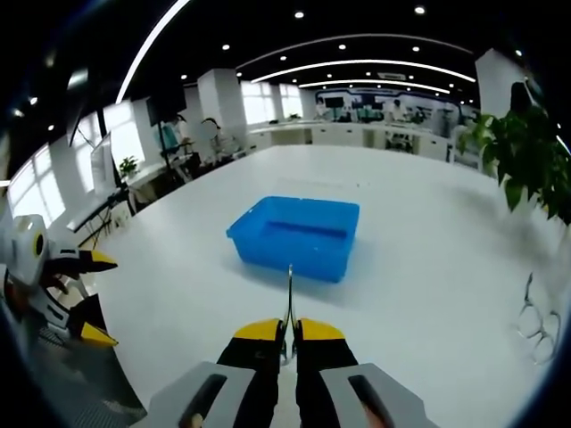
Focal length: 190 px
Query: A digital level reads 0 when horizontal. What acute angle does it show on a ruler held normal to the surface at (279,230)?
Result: approx. 85°
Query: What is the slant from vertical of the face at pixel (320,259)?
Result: approx. 2°
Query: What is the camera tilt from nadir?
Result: approx. 60°
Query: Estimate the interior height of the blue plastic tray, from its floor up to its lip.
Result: approx. 4.9cm
